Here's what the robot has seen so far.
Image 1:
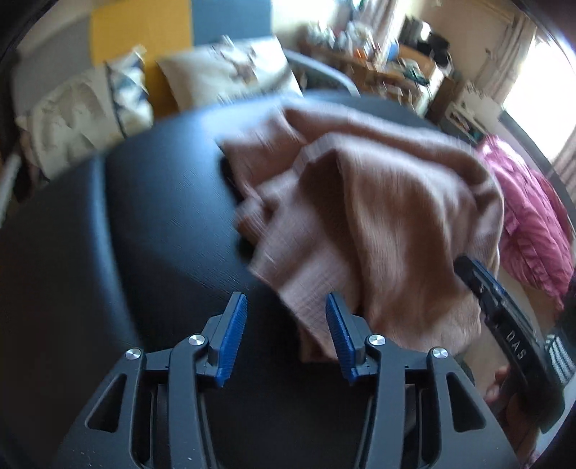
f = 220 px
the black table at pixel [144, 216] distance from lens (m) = 0.212
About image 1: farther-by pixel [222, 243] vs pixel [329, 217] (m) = 0.058
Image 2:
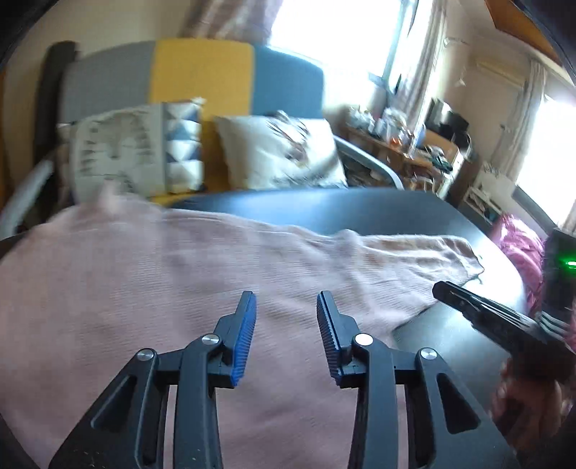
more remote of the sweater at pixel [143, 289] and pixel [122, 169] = pixel [122, 169]
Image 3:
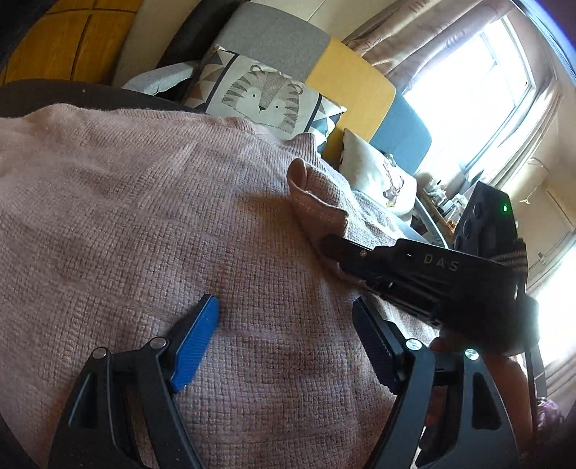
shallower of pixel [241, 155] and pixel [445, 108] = pixel [241, 155]
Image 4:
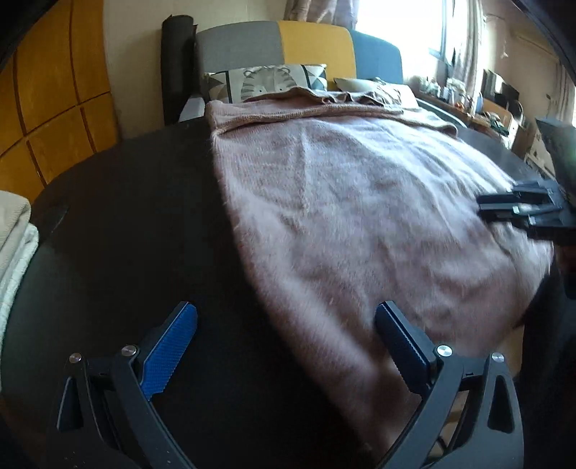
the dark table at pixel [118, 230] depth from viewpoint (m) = 0.176
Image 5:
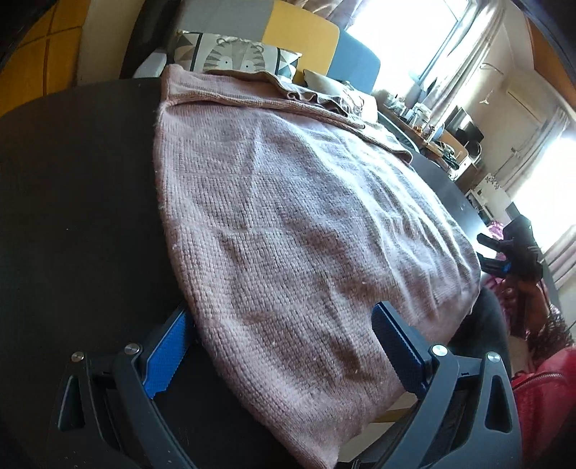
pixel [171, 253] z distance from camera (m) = 0.113
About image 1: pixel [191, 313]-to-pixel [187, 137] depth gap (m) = 0.119
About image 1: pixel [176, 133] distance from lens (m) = 0.295
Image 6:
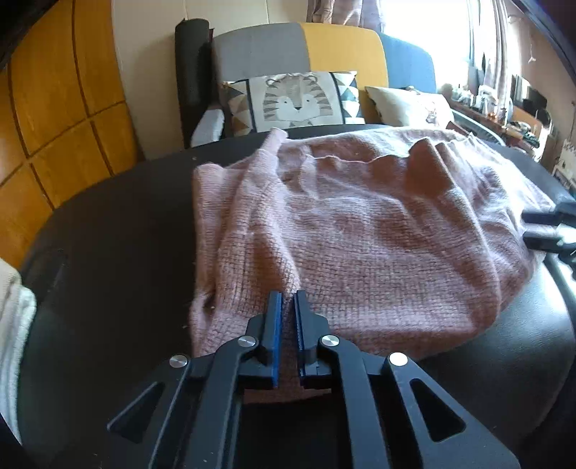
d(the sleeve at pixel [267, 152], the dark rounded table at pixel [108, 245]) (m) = 0.221
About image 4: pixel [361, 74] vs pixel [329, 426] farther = pixel [361, 74]
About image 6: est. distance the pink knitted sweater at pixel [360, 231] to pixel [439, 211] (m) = 0.077
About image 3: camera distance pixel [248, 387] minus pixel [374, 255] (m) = -0.046
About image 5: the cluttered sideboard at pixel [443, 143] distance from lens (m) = 1.689
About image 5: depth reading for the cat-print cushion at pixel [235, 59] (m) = 0.606
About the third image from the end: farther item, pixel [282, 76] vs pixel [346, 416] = pixel [282, 76]
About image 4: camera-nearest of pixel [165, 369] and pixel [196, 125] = pixel [165, 369]
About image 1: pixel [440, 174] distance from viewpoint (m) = 0.177
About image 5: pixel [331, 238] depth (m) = 0.171
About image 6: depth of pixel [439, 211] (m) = 0.156
